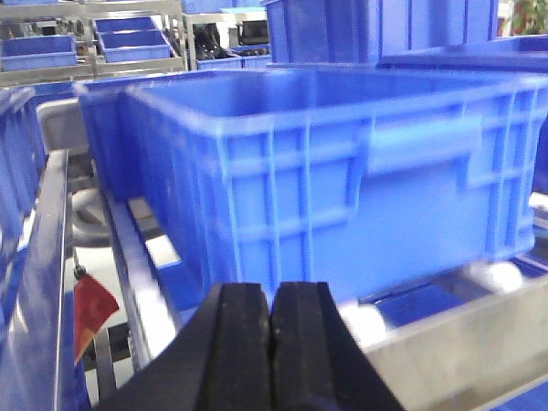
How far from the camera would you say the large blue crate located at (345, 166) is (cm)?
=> 32.0 cm
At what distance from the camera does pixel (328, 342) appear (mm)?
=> 90 mm
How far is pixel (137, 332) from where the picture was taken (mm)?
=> 374 mm
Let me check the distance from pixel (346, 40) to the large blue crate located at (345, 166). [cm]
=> 66.8 cm
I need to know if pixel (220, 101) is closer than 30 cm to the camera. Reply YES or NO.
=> NO
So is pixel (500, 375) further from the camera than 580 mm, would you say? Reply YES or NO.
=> NO
